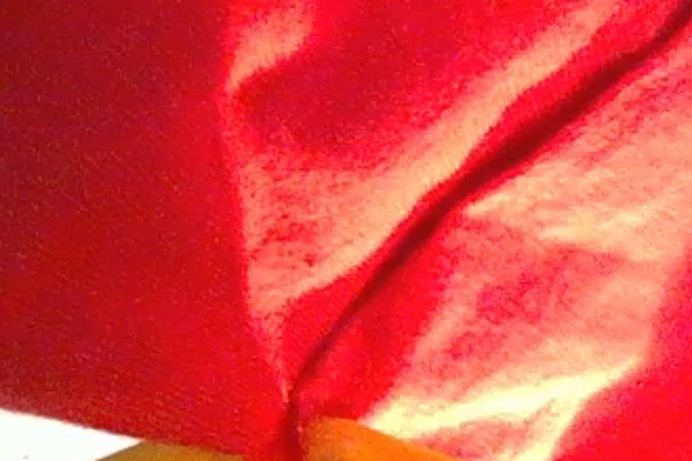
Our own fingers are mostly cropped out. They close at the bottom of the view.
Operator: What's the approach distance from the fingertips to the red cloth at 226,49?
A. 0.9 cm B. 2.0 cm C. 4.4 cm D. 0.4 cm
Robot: B
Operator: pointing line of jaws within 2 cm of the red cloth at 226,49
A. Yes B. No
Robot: B
